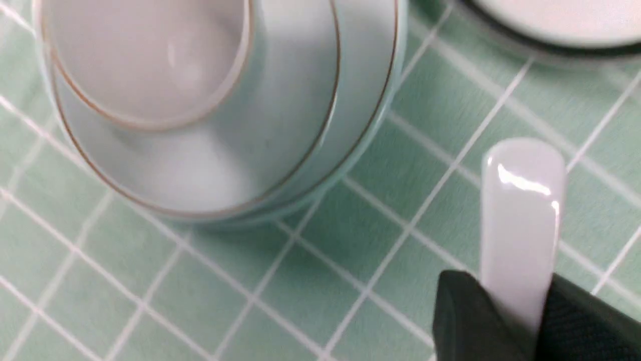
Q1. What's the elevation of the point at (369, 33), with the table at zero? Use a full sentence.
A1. Measured up from the table, the point at (369, 33) is at 1.9 centimeters.

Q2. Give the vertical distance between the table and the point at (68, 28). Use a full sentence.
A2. The point at (68, 28) is 8.5 centimeters above the table.

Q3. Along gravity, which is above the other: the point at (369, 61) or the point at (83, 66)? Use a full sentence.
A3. The one that's higher is the point at (83, 66).

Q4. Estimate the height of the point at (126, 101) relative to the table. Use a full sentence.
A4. The point at (126, 101) is 8.5 centimeters above the table.

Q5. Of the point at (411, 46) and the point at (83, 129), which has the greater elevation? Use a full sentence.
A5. Of the point at (411, 46) and the point at (83, 129), the point at (83, 129) is higher.

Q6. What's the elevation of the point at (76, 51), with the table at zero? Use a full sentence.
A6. Measured up from the table, the point at (76, 51) is at 8.5 centimeters.

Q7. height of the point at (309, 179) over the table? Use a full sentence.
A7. Measured up from the table, the point at (309, 179) is at 2.0 centimeters.

